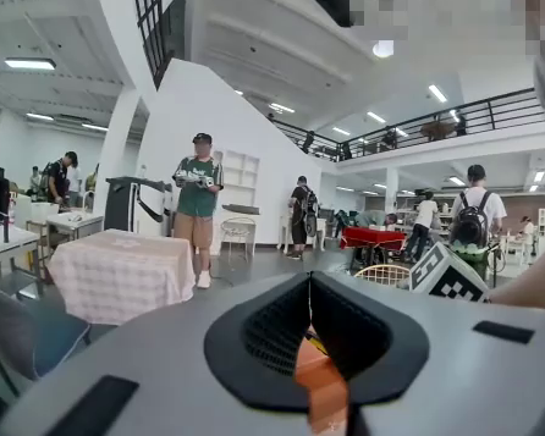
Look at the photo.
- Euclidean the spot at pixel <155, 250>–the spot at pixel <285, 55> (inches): 269.0
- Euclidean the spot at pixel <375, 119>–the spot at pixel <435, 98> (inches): 91.0
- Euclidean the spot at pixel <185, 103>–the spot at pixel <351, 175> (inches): 214.9
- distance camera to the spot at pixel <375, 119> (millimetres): 5469
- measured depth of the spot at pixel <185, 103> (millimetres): 3170
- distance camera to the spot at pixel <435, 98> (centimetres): 342.8
